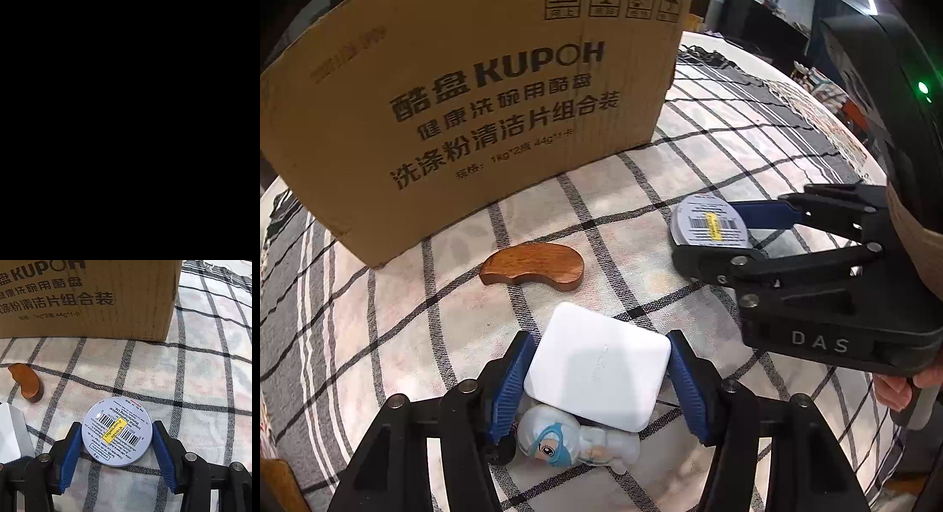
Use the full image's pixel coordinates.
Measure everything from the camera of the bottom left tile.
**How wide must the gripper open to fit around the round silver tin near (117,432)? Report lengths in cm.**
4.8cm

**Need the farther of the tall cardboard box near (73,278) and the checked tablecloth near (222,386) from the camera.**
The checked tablecloth

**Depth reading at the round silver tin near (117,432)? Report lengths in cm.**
10.7cm

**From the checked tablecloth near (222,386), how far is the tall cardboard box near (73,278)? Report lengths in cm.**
15.5cm

